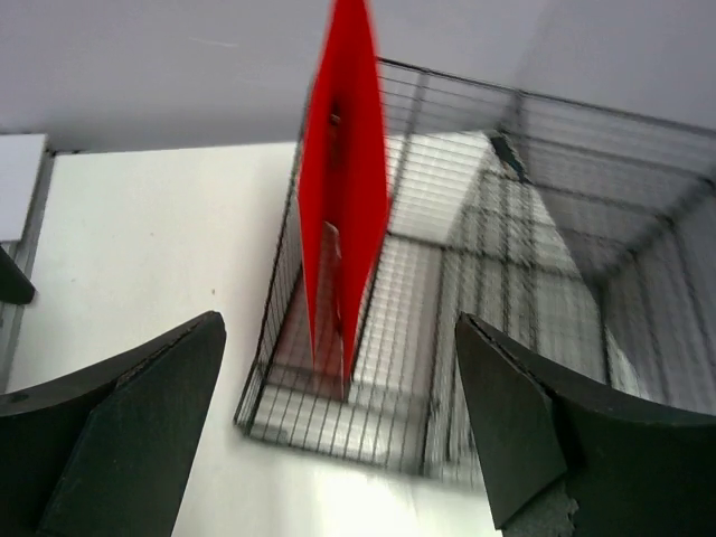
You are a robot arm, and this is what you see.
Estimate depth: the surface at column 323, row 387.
Somewhere near 0.480 m.
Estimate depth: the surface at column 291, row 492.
Somewhere near 0.426 m.
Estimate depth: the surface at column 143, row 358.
Somewhere near 0.101 m.
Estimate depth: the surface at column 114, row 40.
Somewhere near 0.545 m.
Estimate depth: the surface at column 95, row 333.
Somewhere near 0.488 m.
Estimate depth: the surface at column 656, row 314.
Somewhere near 0.507 m.
